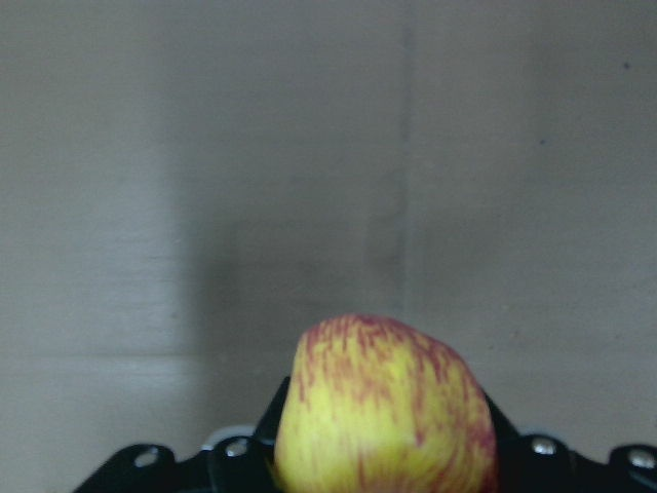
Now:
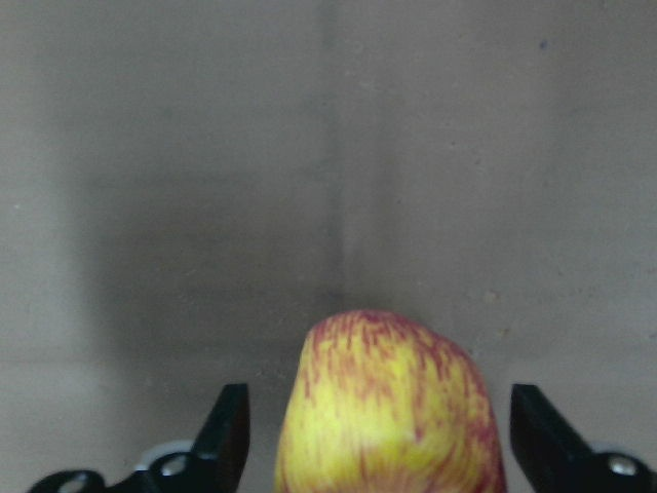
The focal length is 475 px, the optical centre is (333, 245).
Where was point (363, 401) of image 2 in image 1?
moved
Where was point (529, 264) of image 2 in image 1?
[528, 284]
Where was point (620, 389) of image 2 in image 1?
[598, 380]
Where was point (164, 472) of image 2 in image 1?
on the gripper
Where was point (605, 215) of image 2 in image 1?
[583, 248]
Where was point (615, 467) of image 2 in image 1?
on the gripper
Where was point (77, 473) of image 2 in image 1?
on the gripper
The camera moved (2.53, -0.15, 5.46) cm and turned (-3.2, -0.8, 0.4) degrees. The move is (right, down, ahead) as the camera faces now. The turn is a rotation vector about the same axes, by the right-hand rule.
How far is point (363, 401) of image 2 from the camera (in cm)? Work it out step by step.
In image 1: it moved, so can't triangulate
Depth ≈ 11.1 cm
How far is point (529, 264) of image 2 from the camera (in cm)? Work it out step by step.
In image 1: (528, 284)
Lens distortion: small
With the camera's turn undone = (528, 284) rotated by (3.2, 0.8, -0.4) degrees = (535, 256)
Shift in y = 256 - 264 = -8 px, too small to triangulate
Depth ≈ 15.7 cm
